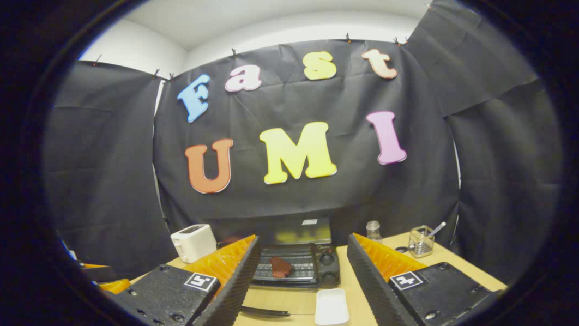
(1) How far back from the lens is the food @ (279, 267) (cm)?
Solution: Its depth is about 47.6 cm.
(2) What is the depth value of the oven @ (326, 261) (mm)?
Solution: It's about 374 mm away.
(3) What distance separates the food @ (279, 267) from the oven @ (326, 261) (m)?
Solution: Somewhere around 0.192 m.
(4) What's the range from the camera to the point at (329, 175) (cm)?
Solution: Somewhere near 82.0 cm.
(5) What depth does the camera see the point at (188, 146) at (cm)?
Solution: Close to 91.0 cm.
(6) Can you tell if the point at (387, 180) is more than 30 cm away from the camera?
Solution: yep
